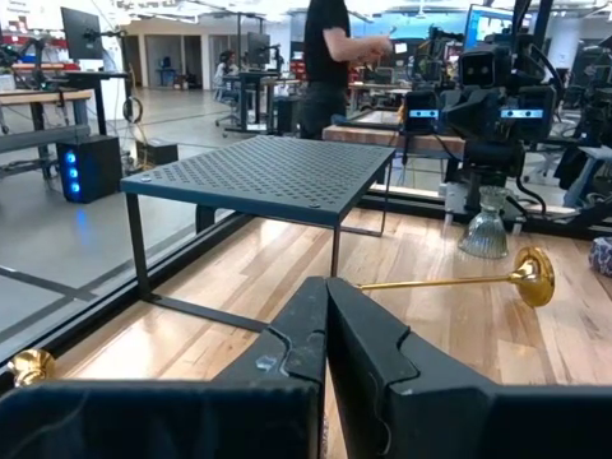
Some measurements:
more remote of point column 137, row 256 and point column 520, row 103: point column 520, row 103
measured depth of point column 390, row 153: 0.569 metres
farther from viewpoint point column 69, row 263 vs point column 344, row 348: point column 69, row 263
foreground pick, point column 367, row 262 vs point column 525, row 371: point column 525, row 371
